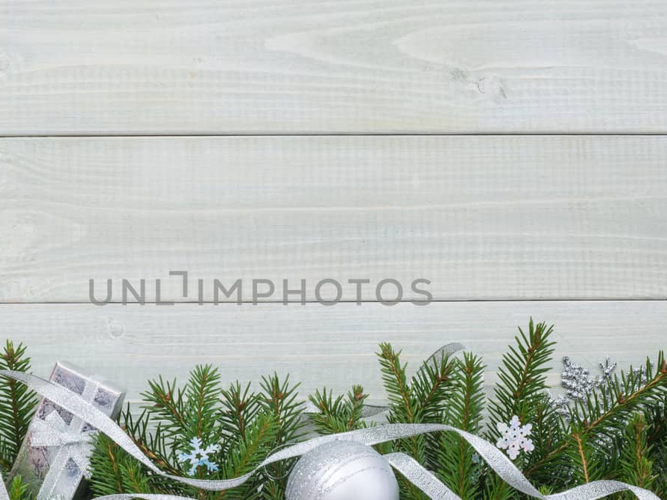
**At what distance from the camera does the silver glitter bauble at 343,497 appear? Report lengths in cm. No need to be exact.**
53 cm

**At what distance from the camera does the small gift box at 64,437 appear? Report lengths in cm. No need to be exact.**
61 cm

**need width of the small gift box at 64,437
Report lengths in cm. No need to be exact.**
4 cm

